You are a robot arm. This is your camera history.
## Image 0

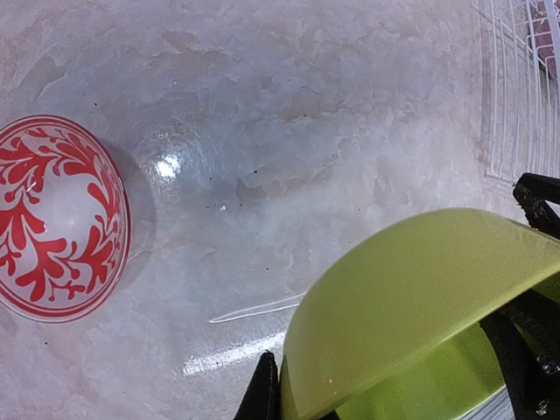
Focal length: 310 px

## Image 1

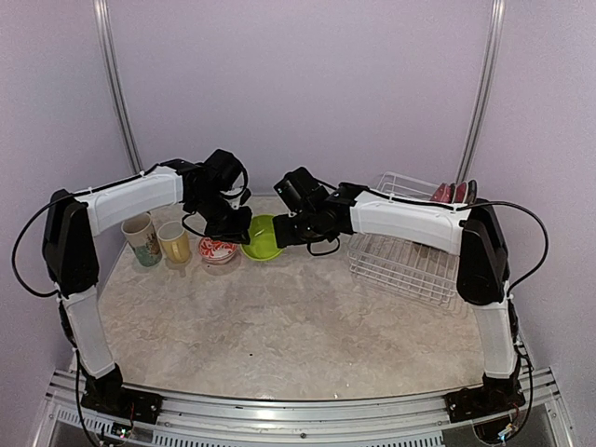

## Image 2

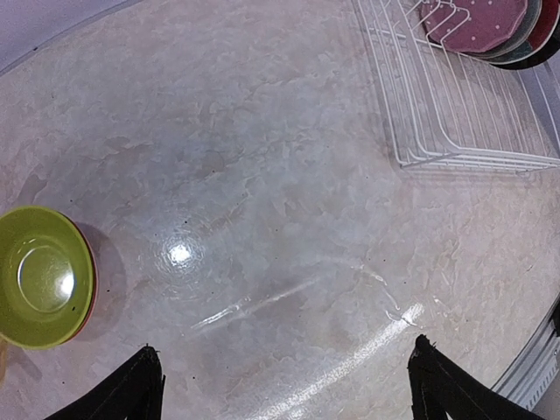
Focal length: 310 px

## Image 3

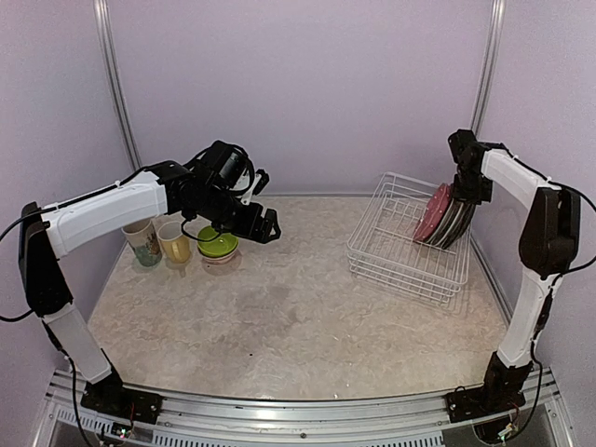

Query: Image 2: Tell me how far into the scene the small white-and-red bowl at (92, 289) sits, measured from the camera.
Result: The small white-and-red bowl at (92, 289) sits about 0.197 metres away.
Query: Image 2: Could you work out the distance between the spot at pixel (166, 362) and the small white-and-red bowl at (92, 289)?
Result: About 0.108 metres.
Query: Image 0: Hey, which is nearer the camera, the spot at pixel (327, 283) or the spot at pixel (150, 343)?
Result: The spot at pixel (327, 283) is nearer the lens.
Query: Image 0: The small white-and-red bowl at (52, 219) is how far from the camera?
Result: About 0.171 metres.
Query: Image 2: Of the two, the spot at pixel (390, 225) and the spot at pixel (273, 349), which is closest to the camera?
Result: Should be the spot at pixel (273, 349).
